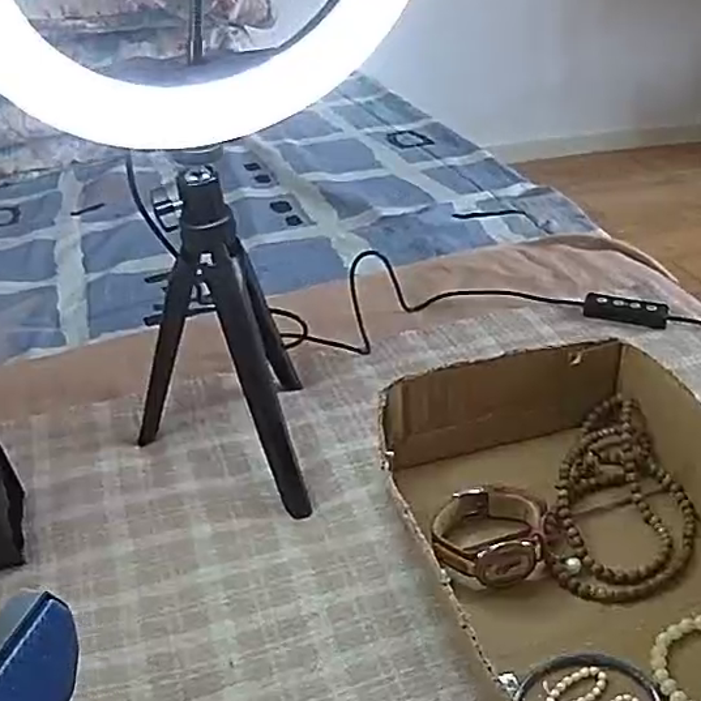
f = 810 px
Compared with 90 millimeters, is the brown watch wider?
no

In the wrist camera image, which vertical direction is the cardboard box located at (500, 419) from the brown watch? Reply with down or up.
up

